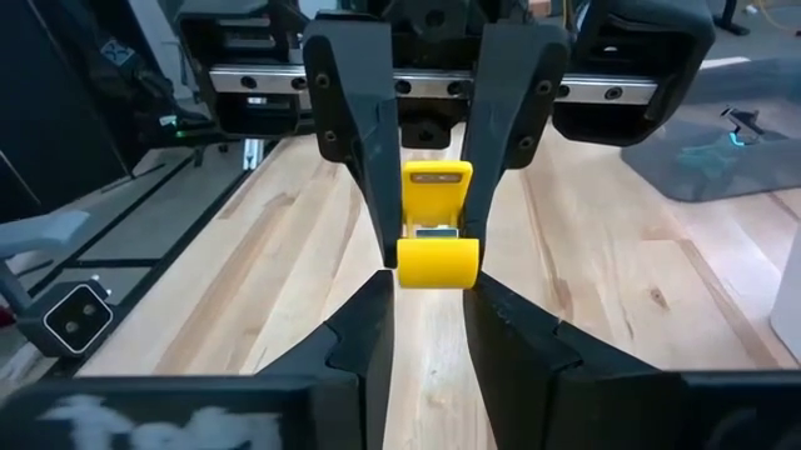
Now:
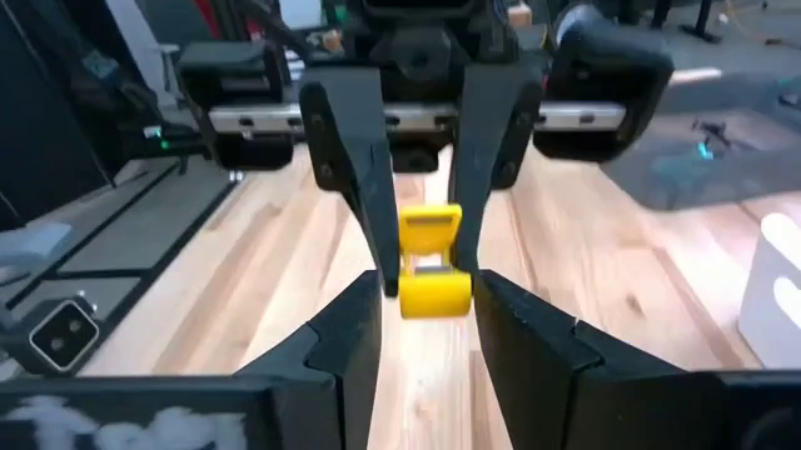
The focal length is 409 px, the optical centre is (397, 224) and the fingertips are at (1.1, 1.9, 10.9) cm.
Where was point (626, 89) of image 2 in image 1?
[658, 62]
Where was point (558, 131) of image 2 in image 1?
[582, 105]
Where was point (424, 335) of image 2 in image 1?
[437, 324]
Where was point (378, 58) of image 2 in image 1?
[391, 17]
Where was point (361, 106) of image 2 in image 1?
[368, 63]
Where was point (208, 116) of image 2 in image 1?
[208, 75]
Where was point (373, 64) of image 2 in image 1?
[385, 20]
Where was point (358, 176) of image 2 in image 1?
[361, 137]
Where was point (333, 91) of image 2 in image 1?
[339, 45]
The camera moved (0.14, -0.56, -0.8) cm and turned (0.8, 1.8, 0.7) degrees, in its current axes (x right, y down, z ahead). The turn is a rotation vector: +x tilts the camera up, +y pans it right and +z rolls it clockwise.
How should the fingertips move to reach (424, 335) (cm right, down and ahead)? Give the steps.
Same point in image 1: (437, 324)
Lens distortion: small
With the camera's turn undone = (437, 324) rotated by (-0.8, -1.8, -0.7) degrees = (425, 329)
Parallax in y = 329 - 335 = -6 px, too small to triangulate
Estimated depth ≈ 31.6 cm
Right of the camera = (x - centre x) · depth / focal length = (424 - 397) · 31.6 / 409 = 2.1 cm
Down from the camera = (y - centre y) · depth / focal length = (335 - 224) · 31.6 / 409 = 8.6 cm
Offset = (right, down, depth) - fingertips = (2.1, 8.6, 31.6) - (1.1, 1.9, 10.9) = (1.0, 6.7, 20.7) cm
Would the fingertips close on that exact spot? no
